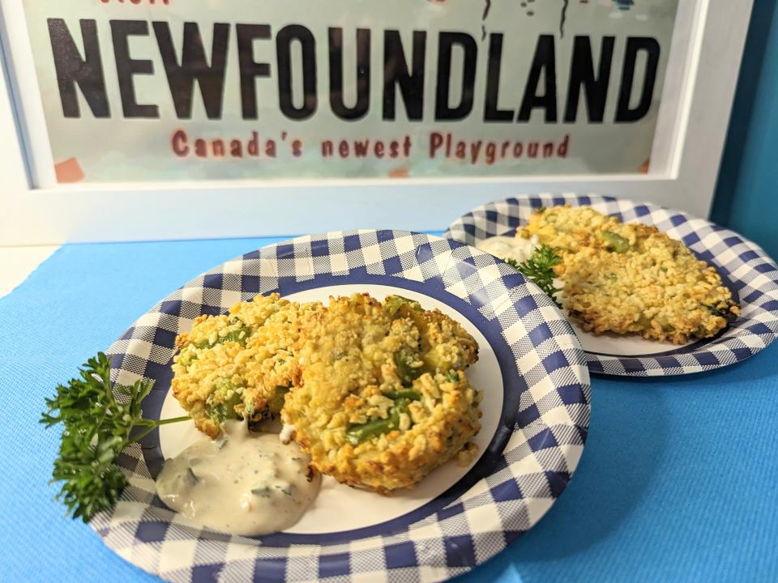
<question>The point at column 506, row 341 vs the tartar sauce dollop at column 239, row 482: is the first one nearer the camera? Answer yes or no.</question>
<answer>No.</answer>
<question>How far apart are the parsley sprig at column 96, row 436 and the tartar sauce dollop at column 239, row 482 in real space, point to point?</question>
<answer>About 52 millimetres.</answer>
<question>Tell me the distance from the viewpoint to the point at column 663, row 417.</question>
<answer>About 335 millimetres.</answer>
